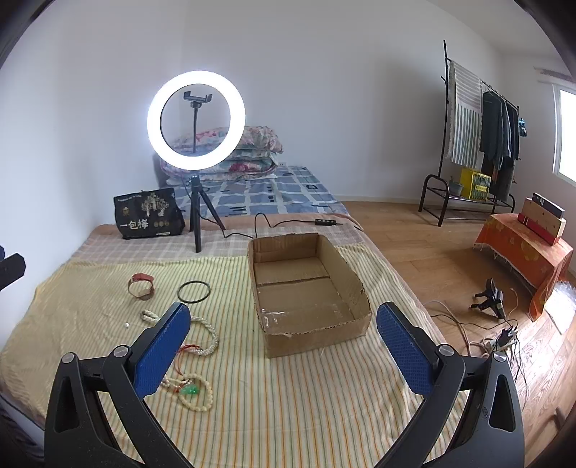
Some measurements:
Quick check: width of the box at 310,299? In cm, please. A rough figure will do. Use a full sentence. The physical width of the box at 310,299 comes out to 19 cm.
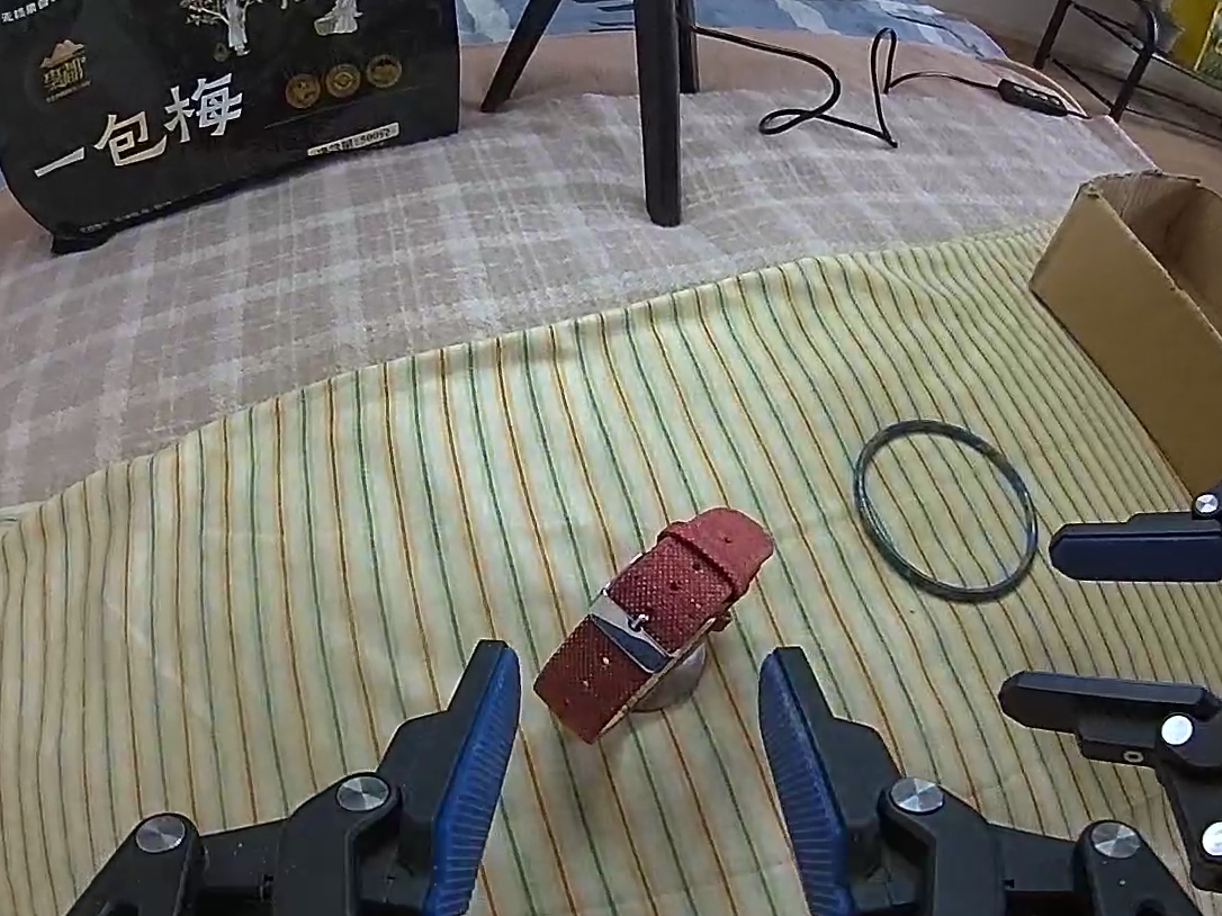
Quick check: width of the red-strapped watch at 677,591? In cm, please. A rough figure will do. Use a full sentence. The physical width of the red-strapped watch at 677,591 comes out to 2 cm.
